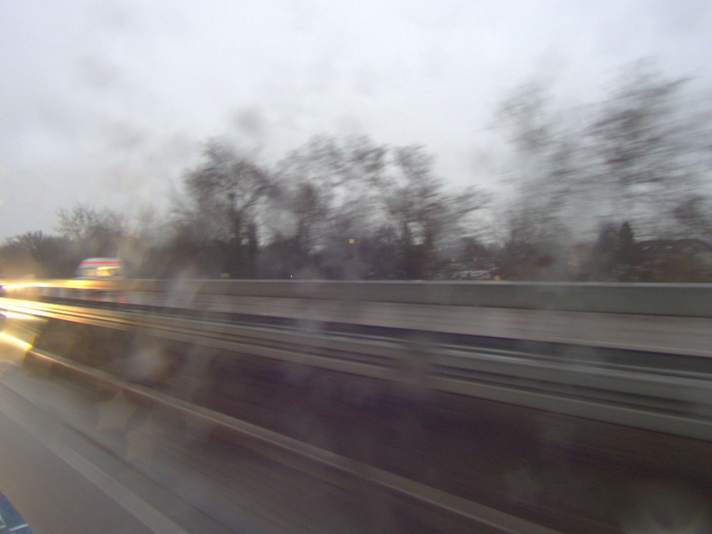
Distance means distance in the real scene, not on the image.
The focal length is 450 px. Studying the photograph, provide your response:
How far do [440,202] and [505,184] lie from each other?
17.5 feet

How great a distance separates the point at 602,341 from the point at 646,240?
52.1 feet

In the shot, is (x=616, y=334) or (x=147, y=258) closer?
(x=616, y=334)

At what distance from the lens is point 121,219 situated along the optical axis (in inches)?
1712

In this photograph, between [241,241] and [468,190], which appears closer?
[468,190]

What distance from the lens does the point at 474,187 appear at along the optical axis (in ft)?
103

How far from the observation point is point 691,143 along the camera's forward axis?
608 inches

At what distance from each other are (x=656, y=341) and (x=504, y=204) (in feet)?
62.7

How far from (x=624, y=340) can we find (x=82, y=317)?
8.73m

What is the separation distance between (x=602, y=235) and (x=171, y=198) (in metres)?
34.7

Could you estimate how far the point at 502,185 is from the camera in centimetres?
2055

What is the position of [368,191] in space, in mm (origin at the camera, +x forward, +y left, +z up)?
(27739, -755, 4518)

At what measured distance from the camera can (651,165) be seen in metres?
15.8

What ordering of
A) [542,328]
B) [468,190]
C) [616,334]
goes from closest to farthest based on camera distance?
[616,334] < [542,328] < [468,190]

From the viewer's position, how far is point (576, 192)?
19.8 metres

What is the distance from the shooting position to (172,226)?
35.5m

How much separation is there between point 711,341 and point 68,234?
211 feet

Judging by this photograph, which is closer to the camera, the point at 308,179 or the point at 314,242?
the point at 308,179

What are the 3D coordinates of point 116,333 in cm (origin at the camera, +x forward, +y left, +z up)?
(958, 523, -141)

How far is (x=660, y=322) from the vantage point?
280 centimetres

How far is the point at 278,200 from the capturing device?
33121 millimetres

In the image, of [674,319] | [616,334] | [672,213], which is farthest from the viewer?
[672,213]

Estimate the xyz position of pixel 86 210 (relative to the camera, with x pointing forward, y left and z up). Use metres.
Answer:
(56.35, 34.80, 7.06)
